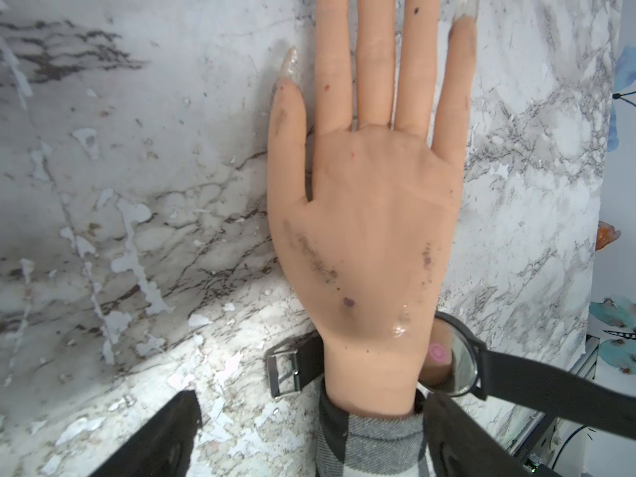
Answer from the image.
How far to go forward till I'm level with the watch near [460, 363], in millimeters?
Looks like 53 mm.

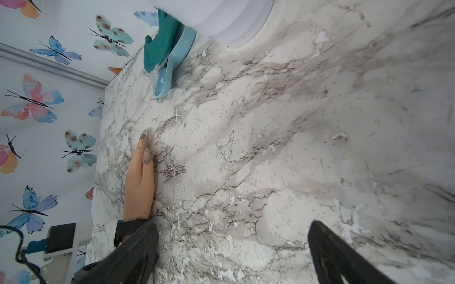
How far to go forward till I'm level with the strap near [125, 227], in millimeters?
Looks like 115 mm.

